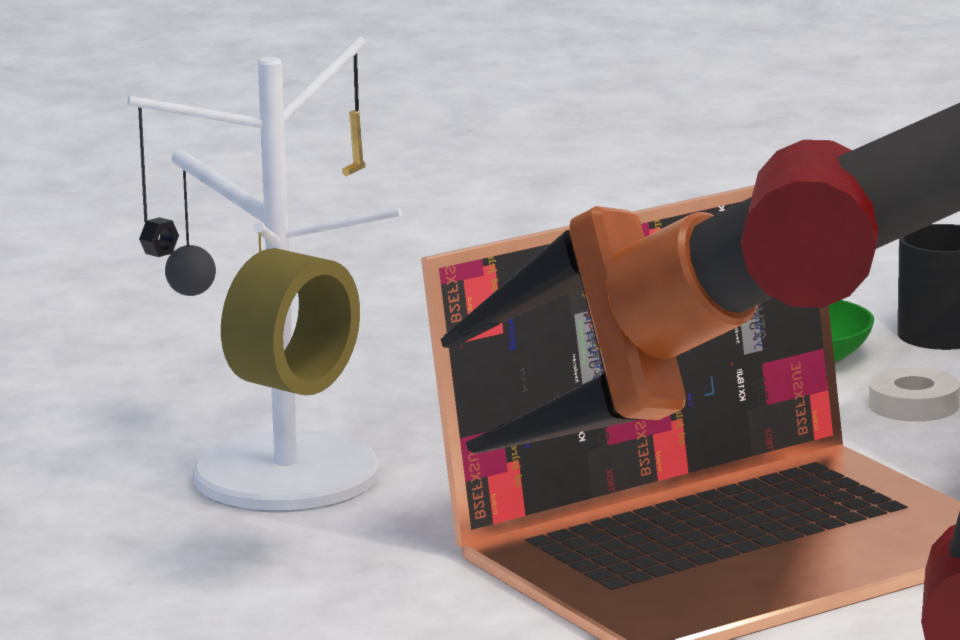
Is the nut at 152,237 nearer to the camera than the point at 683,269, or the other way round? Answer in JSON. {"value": "point at 683,269"}
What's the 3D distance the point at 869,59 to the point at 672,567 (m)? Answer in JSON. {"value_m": 1.40}
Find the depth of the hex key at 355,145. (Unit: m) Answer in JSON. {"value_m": 2.91}
